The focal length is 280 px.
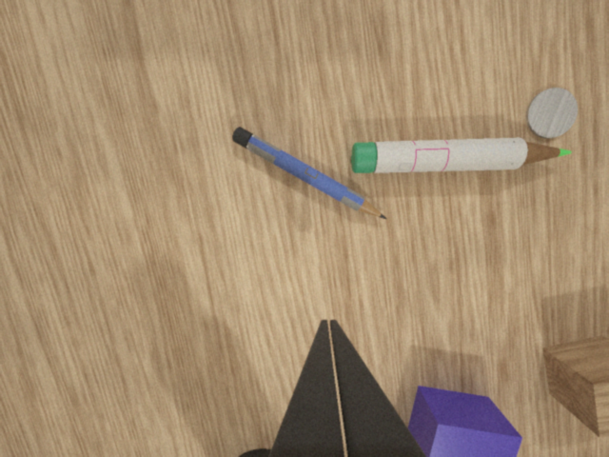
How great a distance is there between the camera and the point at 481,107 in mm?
146

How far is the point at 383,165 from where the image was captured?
13.8cm

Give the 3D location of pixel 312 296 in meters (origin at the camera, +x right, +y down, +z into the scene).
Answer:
(0.005, 0.041, 0.165)

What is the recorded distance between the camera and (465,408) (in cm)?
15.8

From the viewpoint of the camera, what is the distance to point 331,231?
159mm

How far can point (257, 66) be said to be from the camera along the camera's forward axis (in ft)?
0.479

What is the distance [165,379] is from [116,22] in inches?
8.18

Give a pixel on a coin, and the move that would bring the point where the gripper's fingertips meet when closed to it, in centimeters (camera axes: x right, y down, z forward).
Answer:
(551, 112), offset (11.7, -10.4, 1.4)

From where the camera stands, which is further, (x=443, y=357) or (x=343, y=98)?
(x=443, y=357)

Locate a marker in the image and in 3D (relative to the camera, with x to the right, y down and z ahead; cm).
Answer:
[448, 155], at (7.1, -3.6, 13.5)

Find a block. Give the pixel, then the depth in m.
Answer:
[461,426], 0.145 m

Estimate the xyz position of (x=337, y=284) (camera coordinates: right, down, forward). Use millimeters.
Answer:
(19, 33, 163)

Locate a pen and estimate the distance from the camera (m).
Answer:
[304, 171], 0.145 m

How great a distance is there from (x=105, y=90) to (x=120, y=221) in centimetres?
7.2

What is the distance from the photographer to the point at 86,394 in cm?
18.0

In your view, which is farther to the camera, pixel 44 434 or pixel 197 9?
pixel 44 434

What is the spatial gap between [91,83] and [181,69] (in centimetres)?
5.0

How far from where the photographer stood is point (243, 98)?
0.149 meters

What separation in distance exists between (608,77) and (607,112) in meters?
0.017

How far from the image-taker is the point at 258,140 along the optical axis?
14.4 cm
